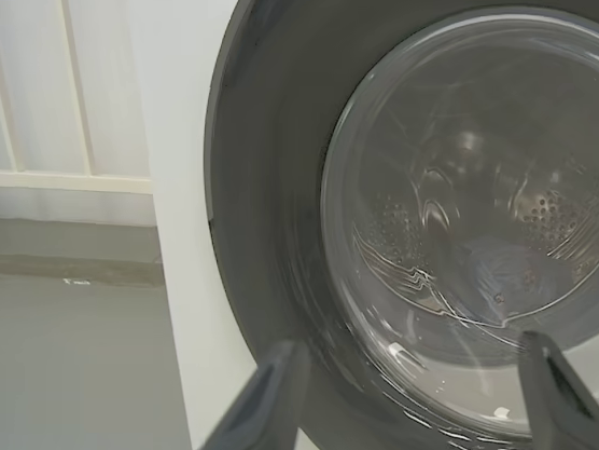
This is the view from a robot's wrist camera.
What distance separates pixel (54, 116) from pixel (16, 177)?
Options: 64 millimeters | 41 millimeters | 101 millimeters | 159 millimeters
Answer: 159 millimeters
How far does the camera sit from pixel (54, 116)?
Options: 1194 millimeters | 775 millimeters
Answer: 1194 millimeters
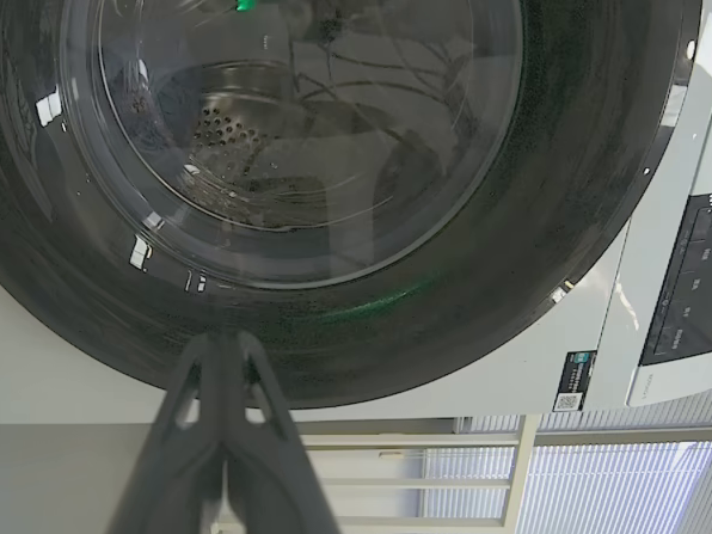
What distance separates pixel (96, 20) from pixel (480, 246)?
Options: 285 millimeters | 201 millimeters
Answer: 285 millimeters
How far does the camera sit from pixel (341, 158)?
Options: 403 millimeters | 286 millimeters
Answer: 403 millimeters
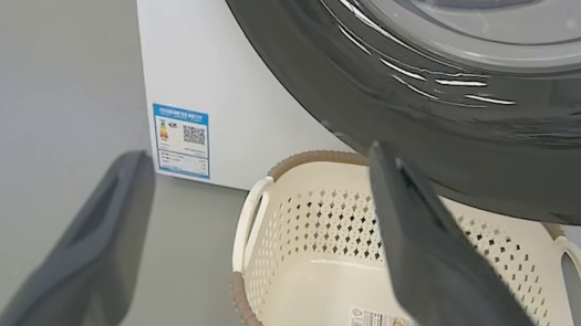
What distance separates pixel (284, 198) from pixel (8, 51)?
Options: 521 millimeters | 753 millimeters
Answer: 521 millimeters
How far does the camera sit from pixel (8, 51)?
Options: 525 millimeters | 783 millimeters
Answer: 783 millimeters
